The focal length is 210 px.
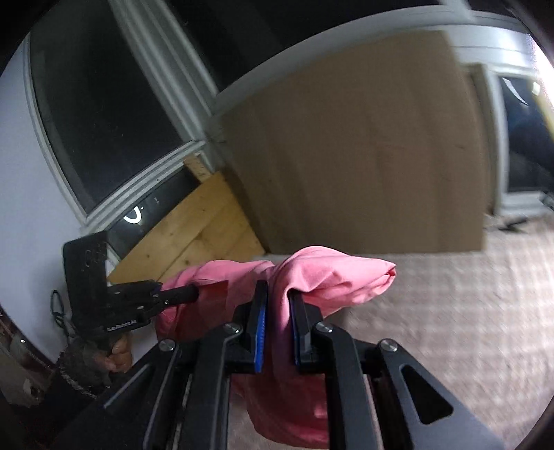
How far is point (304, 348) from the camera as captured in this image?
2.56 inches

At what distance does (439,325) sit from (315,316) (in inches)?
11.41

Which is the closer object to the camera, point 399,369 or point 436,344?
point 399,369

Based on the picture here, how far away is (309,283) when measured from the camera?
0.103m

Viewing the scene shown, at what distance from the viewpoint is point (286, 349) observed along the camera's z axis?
8.1 centimetres

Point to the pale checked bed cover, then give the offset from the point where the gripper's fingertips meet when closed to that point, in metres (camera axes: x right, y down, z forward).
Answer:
(450,312), offset (0.268, 0.091, 0.100)

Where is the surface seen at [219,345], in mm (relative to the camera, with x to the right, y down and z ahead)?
(-19, 39, 62)

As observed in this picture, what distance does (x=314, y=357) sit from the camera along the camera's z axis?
0.062 meters

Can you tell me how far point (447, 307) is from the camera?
0.784ft

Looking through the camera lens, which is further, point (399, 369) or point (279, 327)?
point (279, 327)

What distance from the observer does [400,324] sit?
27.0 cm

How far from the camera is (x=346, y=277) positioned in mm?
110

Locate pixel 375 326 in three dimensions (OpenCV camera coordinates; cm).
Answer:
(15.9, 15.5, 29.2)

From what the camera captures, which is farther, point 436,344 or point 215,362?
point 436,344

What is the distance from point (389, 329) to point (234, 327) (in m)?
0.303

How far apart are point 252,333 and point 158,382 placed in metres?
0.038

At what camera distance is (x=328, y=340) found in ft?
0.212

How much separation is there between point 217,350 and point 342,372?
4.0 cm
